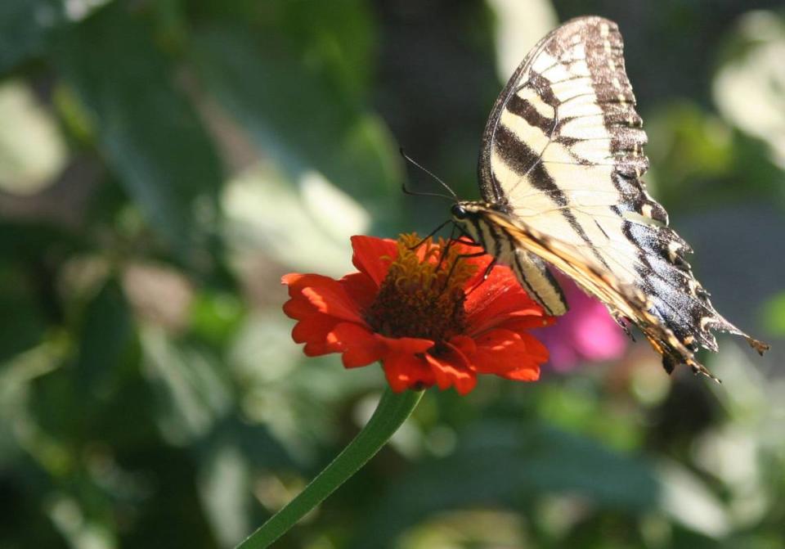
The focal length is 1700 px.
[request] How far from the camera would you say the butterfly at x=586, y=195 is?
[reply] 379mm
